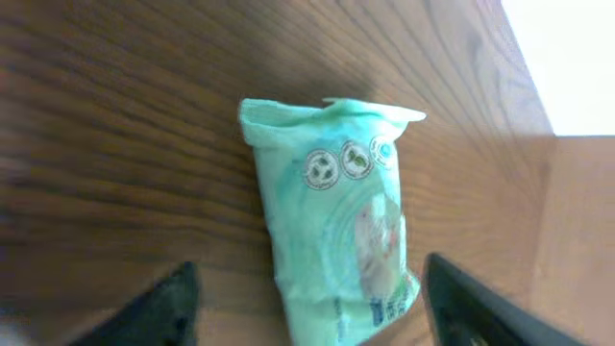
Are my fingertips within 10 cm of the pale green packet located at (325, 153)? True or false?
true

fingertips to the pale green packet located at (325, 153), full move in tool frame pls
0.7 cm to the right / 3.1 cm up / 3.2 cm forward

